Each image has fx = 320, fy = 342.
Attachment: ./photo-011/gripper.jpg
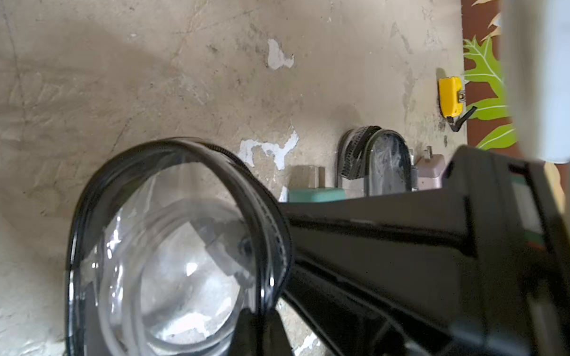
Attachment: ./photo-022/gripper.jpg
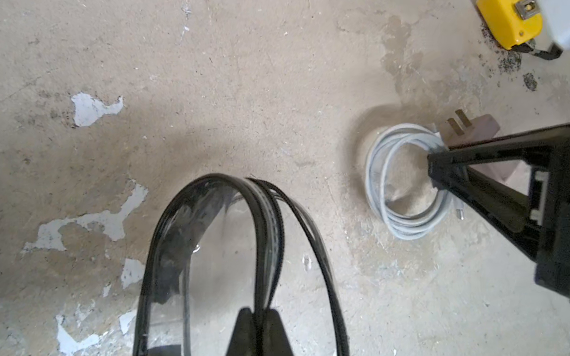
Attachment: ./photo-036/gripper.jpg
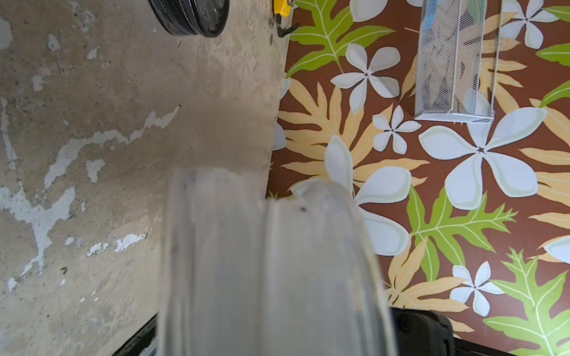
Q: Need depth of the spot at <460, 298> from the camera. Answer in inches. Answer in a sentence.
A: The spot at <460, 298> lies at roughly 28.4 inches from the camera.
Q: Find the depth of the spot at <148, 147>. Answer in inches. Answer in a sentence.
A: The spot at <148, 147> lies at roughly 10.0 inches from the camera.
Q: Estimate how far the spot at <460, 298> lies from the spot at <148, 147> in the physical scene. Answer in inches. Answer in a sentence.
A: Taking depth into account, the spot at <148, 147> and the spot at <460, 298> are 28.0 inches apart.
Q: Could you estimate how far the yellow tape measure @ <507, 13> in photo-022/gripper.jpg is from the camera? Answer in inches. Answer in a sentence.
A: The estimated depth of the yellow tape measure @ <507, 13> in photo-022/gripper.jpg from the camera is 12.4 inches.
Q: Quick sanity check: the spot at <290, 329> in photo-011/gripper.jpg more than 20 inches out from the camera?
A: Nope
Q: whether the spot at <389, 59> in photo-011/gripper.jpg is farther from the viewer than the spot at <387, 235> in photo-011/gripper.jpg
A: Yep
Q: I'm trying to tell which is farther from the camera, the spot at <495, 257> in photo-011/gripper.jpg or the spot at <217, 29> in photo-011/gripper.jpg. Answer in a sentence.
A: Measured from the camera, the farther of the spot at <495, 257> in photo-011/gripper.jpg and the spot at <217, 29> in photo-011/gripper.jpg is the spot at <217, 29> in photo-011/gripper.jpg.
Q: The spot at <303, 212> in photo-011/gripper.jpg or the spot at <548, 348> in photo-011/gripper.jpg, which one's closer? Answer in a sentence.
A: Between the spot at <548, 348> in photo-011/gripper.jpg and the spot at <303, 212> in photo-011/gripper.jpg, the one that comes first in depth is the spot at <548, 348> in photo-011/gripper.jpg.
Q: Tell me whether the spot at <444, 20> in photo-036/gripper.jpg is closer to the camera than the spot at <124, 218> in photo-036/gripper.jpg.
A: Nope
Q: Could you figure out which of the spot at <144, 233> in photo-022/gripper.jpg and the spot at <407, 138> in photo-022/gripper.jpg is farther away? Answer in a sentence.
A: Of the spot at <144, 233> in photo-022/gripper.jpg and the spot at <407, 138> in photo-022/gripper.jpg, the one sitting further away is the spot at <407, 138> in photo-022/gripper.jpg.
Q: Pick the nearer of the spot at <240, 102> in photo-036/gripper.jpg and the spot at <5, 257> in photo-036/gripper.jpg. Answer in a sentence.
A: Of the spot at <240, 102> in photo-036/gripper.jpg and the spot at <5, 257> in photo-036/gripper.jpg, the one in front from the camera's view is the spot at <5, 257> in photo-036/gripper.jpg.
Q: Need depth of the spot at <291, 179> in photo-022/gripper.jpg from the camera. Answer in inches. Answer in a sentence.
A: Measured from the camera, the spot at <291, 179> in photo-022/gripper.jpg is 9.0 inches away.
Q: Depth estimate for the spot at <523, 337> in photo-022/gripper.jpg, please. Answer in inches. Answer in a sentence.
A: The distance between the lens and the spot at <523, 337> in photo-022/gripper.jpg is 11.0 inches.
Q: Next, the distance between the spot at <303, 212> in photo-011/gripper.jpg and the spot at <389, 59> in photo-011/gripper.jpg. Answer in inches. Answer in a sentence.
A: As the crow flies, the spot at <303, 212> in photo-011/gripper.jpg to the spot at <389, 59> in photo-011/gripper.jpg is 12.7 inches.
